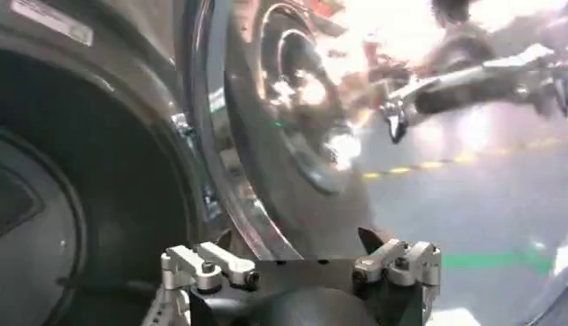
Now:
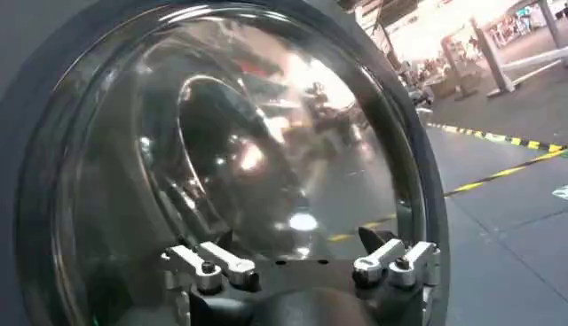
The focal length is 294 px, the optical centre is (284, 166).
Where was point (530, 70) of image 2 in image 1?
out of view
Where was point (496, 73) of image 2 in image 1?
out of view
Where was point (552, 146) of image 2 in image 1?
out of view
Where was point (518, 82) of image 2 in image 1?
out of view
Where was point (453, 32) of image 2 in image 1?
out of view
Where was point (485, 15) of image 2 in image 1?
out of view
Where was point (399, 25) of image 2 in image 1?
out of view
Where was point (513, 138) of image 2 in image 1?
out of view
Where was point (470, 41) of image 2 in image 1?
out of view
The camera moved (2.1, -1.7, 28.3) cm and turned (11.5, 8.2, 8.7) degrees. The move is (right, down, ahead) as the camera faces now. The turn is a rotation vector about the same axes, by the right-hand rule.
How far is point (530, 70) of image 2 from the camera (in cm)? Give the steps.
In image 1: out of view, so can't triangulate
Estimated depth ≈ 342.7 cm
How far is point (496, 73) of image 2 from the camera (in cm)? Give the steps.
In image 1: out of view, so can't triangulate
Estimated depth ≈ 322.7 cm
